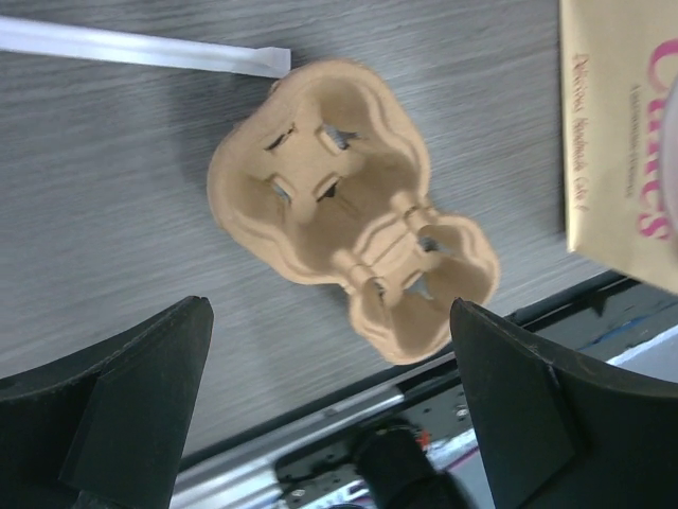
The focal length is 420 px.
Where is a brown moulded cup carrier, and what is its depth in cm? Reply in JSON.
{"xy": [319, 180], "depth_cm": 25.3}
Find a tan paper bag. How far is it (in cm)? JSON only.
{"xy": [620, 45], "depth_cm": 24.5}
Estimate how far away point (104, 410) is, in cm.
8.1
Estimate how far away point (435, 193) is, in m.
0.294
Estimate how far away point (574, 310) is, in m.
0.440
